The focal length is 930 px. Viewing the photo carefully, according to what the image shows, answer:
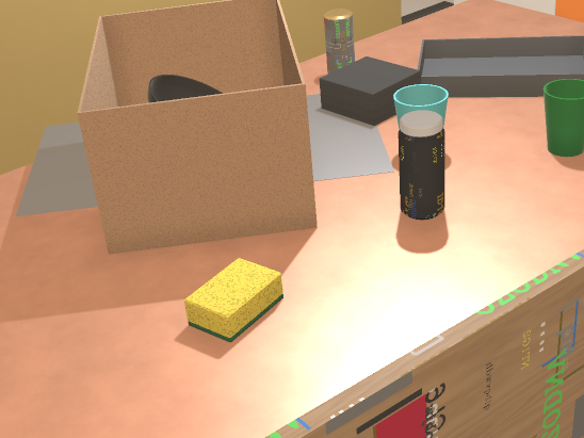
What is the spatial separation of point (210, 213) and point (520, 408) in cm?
53.0

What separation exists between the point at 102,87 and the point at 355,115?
442 mm

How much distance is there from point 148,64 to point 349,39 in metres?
0.379

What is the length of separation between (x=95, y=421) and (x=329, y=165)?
62.8cm

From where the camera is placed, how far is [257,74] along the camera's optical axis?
1629mm

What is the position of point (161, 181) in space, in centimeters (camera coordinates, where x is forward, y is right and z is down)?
(127.1, -17.8, -5.1)

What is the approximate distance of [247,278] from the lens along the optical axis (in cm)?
116.8

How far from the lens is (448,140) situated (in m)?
1.536

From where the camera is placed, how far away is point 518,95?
1.654 meters

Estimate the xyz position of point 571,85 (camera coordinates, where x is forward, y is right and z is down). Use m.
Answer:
(1.457, 0.430, -0.205)

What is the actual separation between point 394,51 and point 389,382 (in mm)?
1194

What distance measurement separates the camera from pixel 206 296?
1.142 meters

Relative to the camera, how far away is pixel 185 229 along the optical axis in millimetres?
1313

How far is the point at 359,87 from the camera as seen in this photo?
160.1cm

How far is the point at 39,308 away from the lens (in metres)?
1.220

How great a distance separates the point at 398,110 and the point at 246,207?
31.0 cm

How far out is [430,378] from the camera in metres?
0.837

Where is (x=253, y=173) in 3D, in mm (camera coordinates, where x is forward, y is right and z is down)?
(1280, -53, -63)
